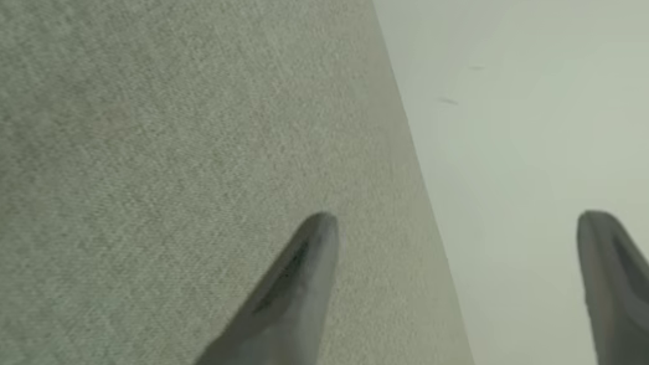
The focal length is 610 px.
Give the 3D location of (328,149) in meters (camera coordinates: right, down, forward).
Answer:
(0.003, -0.016, 0.297)

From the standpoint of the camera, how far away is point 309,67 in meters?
0.29

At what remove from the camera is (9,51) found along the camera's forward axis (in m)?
0.15

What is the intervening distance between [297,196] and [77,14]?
0.11 meters

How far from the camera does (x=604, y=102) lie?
1.891 ft

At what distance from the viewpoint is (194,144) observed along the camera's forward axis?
7.99 inches

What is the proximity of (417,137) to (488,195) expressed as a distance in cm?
10.9

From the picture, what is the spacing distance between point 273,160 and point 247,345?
0.16 metres

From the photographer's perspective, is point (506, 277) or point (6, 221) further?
point (506, 277)

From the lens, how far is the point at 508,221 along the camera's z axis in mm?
688

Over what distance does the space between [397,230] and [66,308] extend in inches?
10.49

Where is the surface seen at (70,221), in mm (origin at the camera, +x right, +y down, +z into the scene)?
(-60, 10, 161)

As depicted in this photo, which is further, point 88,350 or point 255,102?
point 255,102

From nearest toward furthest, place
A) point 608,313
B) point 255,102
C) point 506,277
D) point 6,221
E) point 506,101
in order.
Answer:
1. point 608,313
2. point 6,221
3. point 255,102
4. point 506,101
5. point 506,277

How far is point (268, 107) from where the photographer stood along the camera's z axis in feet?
0.80

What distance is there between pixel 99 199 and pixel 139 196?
0.044ft

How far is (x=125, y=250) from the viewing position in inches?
6.86

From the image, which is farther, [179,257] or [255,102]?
[255,102]

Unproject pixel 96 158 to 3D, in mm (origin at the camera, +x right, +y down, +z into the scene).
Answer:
(-57, -6, 168)

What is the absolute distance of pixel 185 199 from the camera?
0.20 meters

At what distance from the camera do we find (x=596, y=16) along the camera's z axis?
0.54 metres

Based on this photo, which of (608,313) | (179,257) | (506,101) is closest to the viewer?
(608,313)

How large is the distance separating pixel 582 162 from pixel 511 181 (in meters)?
0.08
